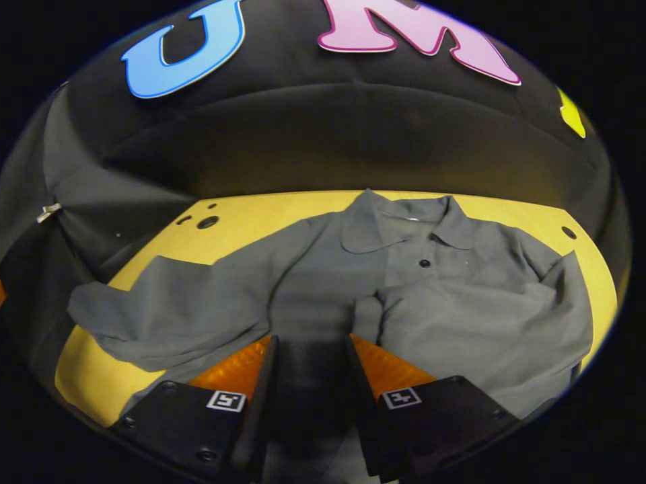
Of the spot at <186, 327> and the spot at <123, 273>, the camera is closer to the spot at <186, 327>.
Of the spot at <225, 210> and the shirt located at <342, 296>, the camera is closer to the shirt located at <342, 296>.
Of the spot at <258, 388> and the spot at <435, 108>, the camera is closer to the spot at <258, 388>.
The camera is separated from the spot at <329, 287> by ten inches.
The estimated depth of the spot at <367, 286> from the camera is ten inches.
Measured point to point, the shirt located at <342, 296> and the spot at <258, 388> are seven inches apart.
